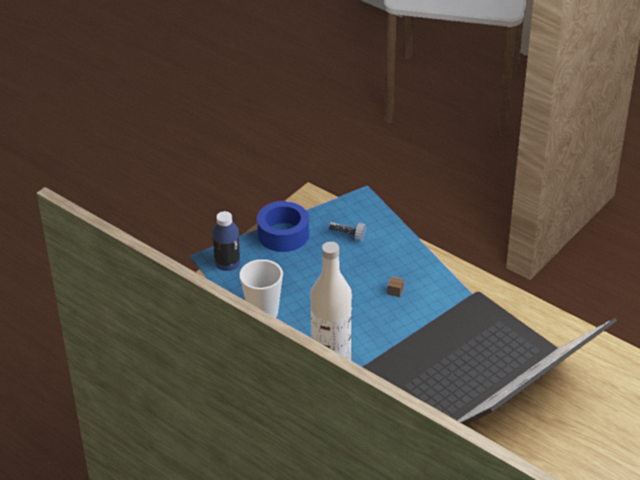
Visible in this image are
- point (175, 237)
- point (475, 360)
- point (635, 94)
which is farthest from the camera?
point (635, 94)

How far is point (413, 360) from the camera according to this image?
282.1 cm

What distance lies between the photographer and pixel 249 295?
112.83 inches

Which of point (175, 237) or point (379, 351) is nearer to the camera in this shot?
point (379, 351)

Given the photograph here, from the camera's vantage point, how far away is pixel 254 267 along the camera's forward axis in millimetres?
2904

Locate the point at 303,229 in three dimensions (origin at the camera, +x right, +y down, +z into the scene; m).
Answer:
(-0.035, -0.022, 3.060)

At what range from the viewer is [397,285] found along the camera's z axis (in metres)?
2.955

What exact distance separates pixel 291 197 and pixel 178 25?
2.273 meters

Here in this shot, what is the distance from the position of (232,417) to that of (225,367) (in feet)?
0.400

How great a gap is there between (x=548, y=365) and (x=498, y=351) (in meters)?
0.257

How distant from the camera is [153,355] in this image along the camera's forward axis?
258.5 centimetres

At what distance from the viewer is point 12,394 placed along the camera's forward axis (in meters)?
3.985

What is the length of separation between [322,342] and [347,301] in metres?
0.108

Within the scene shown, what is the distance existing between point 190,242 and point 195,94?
76.3 cm

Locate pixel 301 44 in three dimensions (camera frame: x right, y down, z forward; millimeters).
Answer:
(-67, -703, 5227)

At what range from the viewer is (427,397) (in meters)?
2.748

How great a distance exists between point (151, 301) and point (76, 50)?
9.512ft

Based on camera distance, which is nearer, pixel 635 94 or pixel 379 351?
pixel 379 351

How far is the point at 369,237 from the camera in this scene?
310.6 cm

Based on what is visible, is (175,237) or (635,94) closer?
(175,237)

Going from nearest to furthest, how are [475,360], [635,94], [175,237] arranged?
[475,360] → [175,237] → [635,94]

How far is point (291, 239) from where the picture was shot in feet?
10.022

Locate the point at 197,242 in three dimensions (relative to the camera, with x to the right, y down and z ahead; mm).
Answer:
(-374, 8, 4440)
